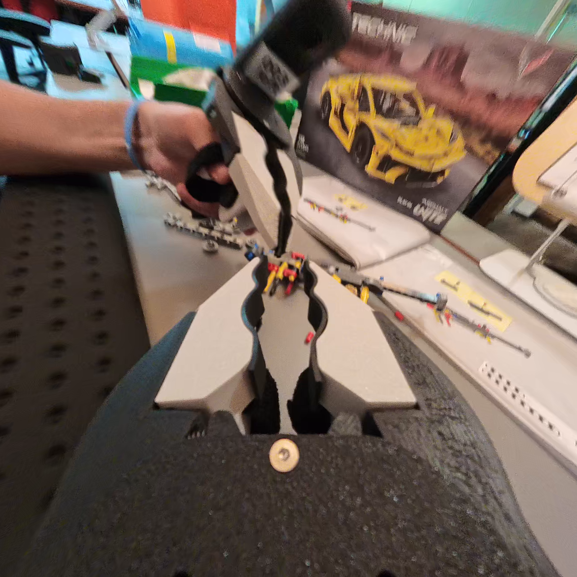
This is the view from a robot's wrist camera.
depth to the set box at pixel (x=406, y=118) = 425 mm
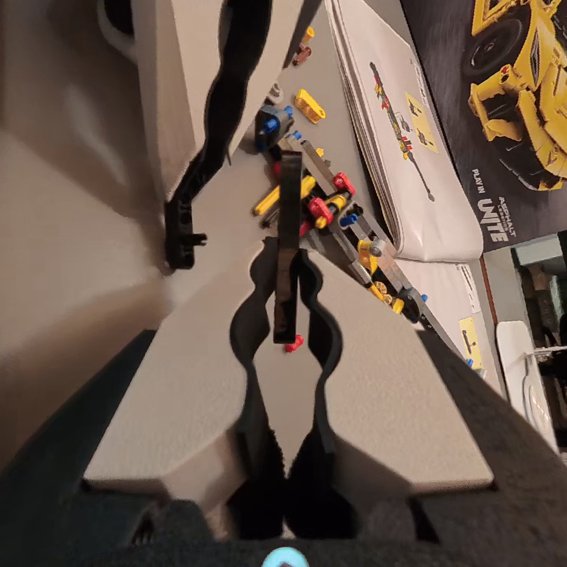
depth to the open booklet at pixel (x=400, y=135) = 380 mm
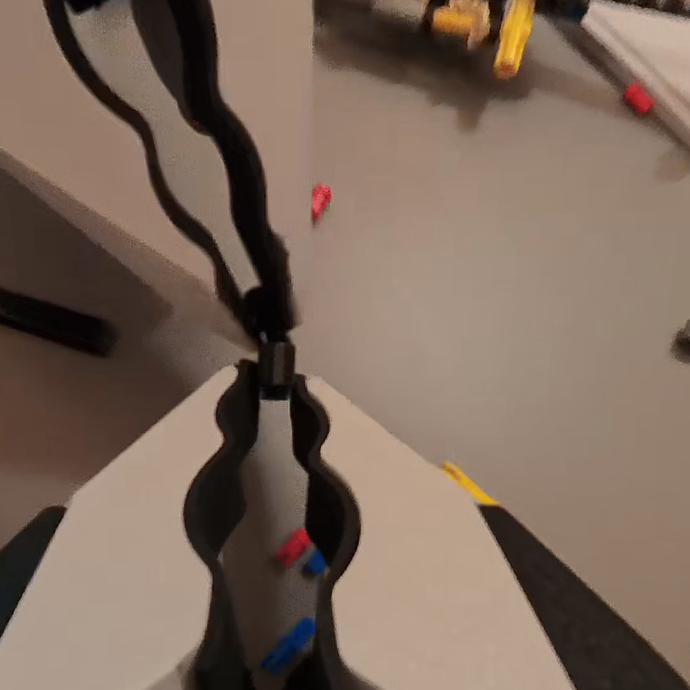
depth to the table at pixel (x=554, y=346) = 201 mm
